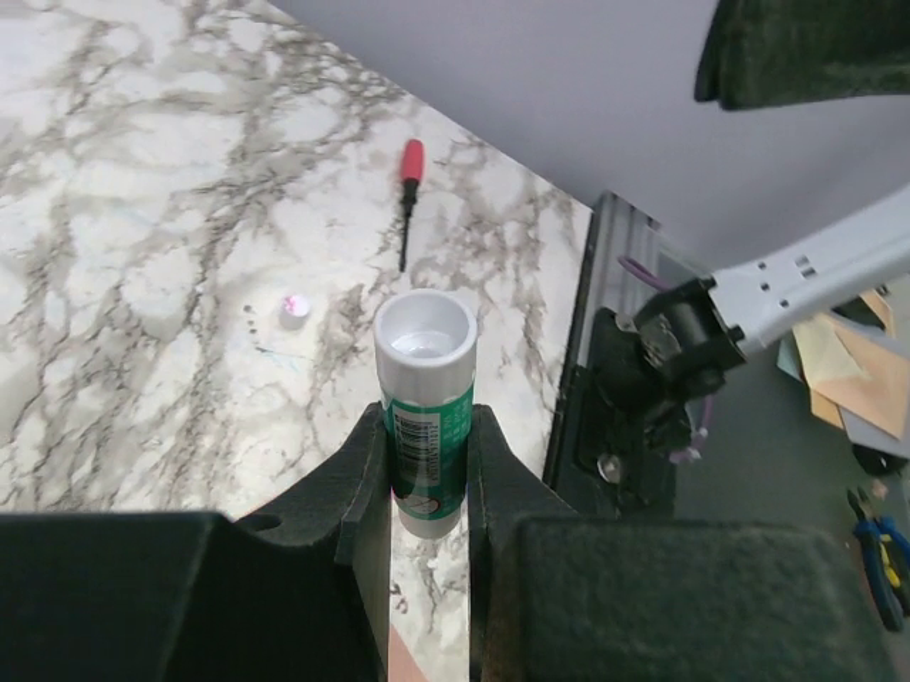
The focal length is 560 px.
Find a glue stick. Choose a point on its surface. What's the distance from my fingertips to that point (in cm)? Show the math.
Where the fingertips would meet: at (434, 418), depth ≈ 14.9 cm
Glue stick: at (425, 405), depth ≈ 10.6 cm
Ahead = object depth - fingertip depth = 10.6 - 14.9 = -4.3 cm
Right of the fingertips ≈ 0.0 cm
Down from the fingertips ≈ -0.8 cm
Straight-line distance = √(ahead² + right² + down²) = √((-4.3)² + 0.0² + (-0.8)²) = 4.4 cm
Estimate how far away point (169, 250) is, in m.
0.42
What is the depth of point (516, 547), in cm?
3.2
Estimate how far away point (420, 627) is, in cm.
11.3
